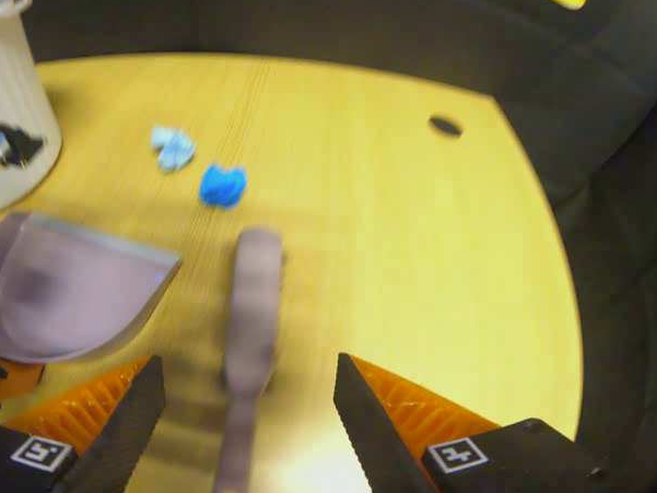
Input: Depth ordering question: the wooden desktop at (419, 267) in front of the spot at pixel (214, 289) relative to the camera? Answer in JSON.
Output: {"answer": false}
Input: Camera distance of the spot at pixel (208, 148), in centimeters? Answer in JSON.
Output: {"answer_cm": 35.3}
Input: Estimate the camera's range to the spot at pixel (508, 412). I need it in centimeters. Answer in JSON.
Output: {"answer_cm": 25.9}
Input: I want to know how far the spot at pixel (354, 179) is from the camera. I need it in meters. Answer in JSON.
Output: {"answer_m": 0.364}
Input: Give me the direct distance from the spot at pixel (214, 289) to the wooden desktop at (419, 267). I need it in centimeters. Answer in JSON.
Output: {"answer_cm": 18.4}
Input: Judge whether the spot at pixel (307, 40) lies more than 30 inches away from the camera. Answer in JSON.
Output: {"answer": false}
